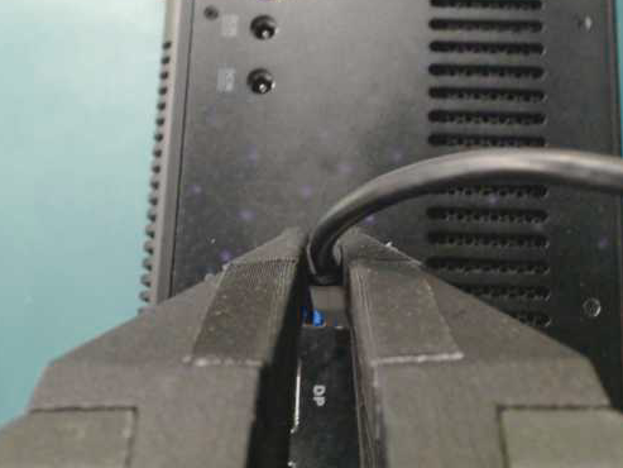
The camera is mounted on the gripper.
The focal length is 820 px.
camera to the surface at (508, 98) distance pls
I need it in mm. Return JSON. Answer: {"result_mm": 210}
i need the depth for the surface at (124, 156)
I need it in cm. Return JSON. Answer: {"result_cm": 39.9}
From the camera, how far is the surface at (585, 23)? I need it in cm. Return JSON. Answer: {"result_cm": 20.9}
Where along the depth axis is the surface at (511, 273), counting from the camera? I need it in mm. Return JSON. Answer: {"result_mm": 197}
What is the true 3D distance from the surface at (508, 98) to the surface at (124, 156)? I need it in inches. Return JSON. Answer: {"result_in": 9.3}
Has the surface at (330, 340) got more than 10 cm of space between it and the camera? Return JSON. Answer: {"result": true}
